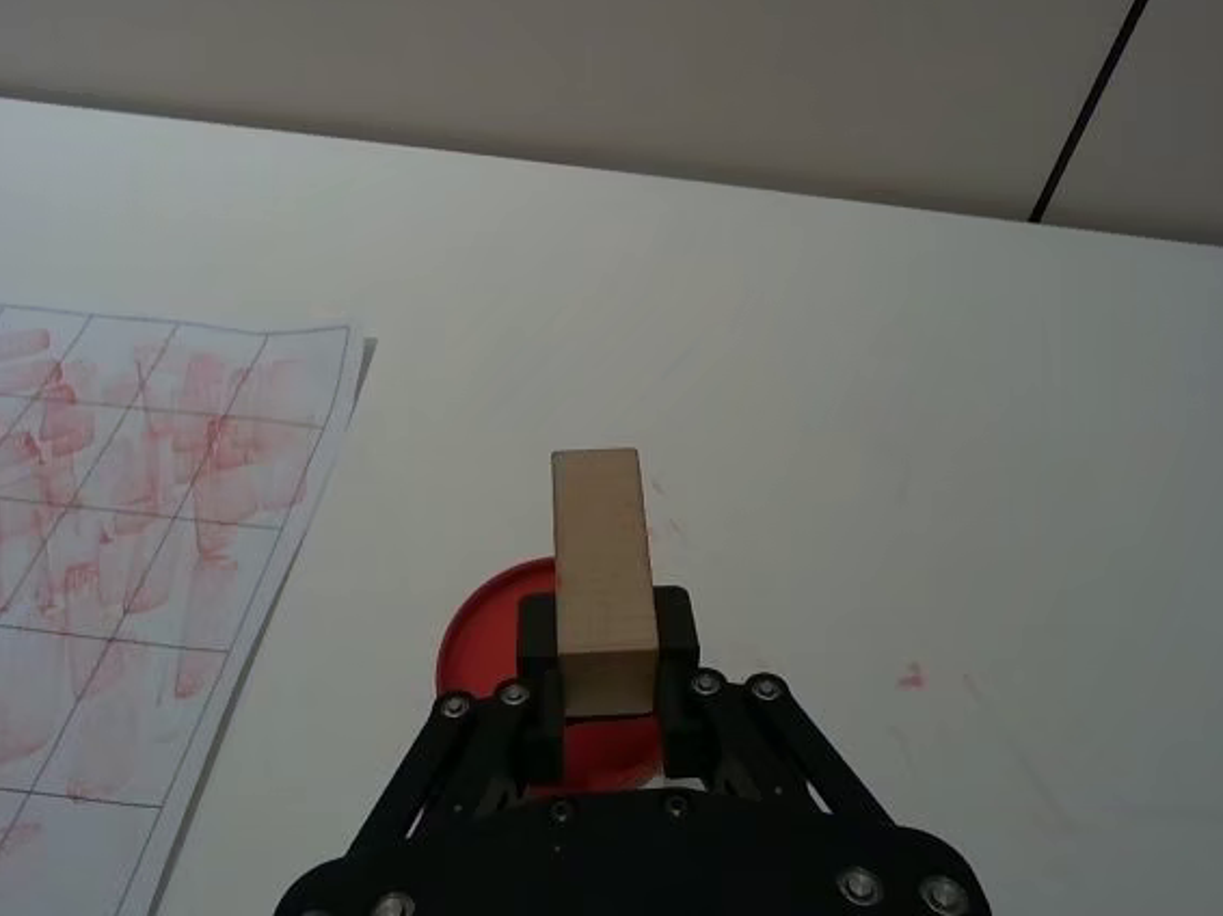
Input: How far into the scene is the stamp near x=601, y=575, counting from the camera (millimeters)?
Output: 164
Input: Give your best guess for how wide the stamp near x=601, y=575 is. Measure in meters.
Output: 0.018
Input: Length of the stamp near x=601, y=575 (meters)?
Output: 0.052
